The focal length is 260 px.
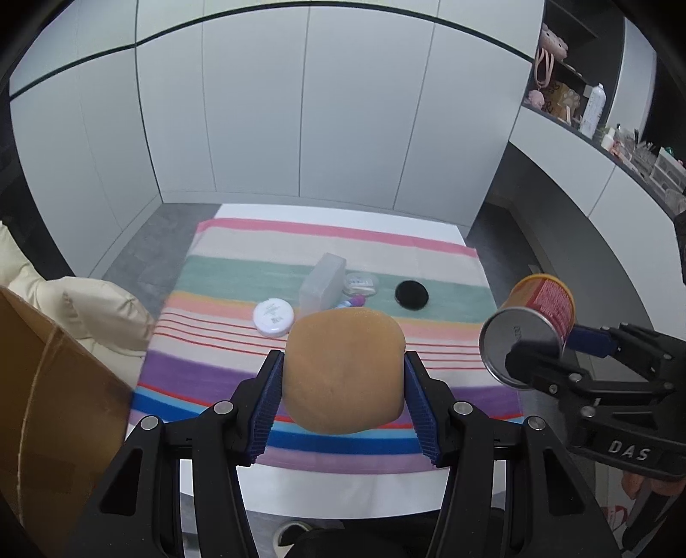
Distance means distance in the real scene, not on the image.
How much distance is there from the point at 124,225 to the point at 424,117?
1.528m

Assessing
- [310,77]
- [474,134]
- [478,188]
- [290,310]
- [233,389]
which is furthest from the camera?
[478,188]

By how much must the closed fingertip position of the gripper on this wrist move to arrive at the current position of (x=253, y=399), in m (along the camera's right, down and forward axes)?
(-0.029, 0.002, -0.051)

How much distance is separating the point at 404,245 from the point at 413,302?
0.144 meters

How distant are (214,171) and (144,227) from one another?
0.518 metres

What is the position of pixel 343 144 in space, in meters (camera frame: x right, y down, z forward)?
(0.008, -0.626, 1.015)

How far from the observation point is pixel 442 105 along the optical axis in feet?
2.673

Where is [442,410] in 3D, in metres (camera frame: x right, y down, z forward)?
(0.033, 0.039, 0.075)

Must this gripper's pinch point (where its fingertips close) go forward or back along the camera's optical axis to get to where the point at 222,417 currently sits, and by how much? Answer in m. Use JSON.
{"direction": "back", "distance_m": 0.062}

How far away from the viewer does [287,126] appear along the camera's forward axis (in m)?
0.965

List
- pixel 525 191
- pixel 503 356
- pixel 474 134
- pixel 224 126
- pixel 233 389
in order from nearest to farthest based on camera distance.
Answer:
1. pixel 503 356
2. pixel 233 389
3. pixel 474 134
4. pixel 224 126
5. pixel 525 191

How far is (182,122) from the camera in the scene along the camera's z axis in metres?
0.921

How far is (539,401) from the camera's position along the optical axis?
766 mm

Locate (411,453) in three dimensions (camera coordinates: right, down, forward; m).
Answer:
(0.083, 0.192, 0.260)

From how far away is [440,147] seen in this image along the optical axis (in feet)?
3.158

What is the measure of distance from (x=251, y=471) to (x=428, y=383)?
0.254 meters

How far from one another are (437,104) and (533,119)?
40.3 cm

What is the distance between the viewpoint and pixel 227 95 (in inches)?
32.94

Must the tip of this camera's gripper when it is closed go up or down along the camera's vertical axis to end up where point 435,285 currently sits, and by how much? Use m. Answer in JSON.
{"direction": "up", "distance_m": 0.042}

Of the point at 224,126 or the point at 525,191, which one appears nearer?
the point at 224,126

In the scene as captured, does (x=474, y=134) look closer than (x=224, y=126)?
Yes

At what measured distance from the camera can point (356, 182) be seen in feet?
3.798

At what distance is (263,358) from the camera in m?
0.321

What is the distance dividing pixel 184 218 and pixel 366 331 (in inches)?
57.10

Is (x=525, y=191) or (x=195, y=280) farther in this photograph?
(x=525, y=191)

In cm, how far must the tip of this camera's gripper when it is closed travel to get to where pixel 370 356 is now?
2.4

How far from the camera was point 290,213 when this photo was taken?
522mm
